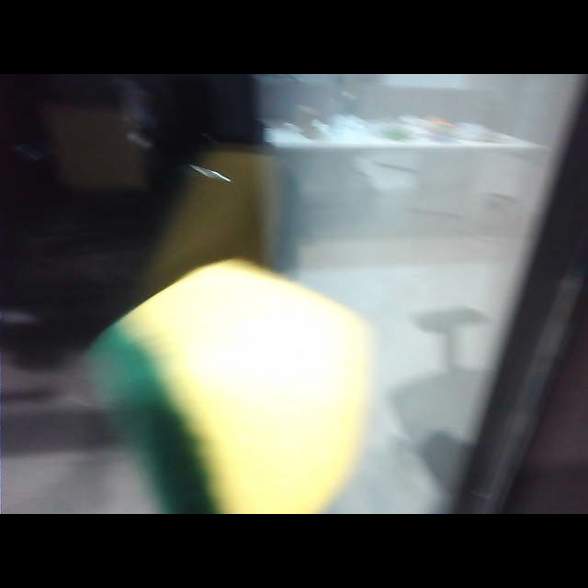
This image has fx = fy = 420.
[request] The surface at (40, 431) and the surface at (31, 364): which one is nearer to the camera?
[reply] the surface at (40, 431)
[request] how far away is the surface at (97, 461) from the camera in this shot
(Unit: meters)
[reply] about 0.720 meters
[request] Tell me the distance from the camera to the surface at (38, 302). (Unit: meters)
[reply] about 0.966 meters
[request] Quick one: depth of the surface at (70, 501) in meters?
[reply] about 0.658 meters
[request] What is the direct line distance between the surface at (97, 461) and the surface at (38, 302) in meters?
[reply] about 0.442 meters
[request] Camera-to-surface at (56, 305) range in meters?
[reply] about 0.960 meters
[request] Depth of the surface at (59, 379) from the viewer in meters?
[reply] about 0.851 meters
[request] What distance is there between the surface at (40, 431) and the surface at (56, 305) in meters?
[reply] about 0.311 meters
